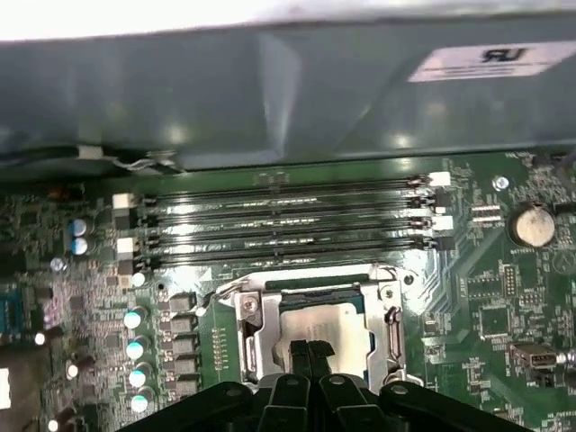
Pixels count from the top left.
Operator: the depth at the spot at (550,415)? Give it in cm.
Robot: 18.8 centimeters
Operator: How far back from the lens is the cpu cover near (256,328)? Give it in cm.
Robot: 17.8 centimeters
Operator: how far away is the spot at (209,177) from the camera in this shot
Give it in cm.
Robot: 17.9 centimeters
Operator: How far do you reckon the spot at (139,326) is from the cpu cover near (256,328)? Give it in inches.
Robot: 2.3 inches
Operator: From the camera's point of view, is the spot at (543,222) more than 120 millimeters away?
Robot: yes
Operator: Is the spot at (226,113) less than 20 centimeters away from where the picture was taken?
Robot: yes
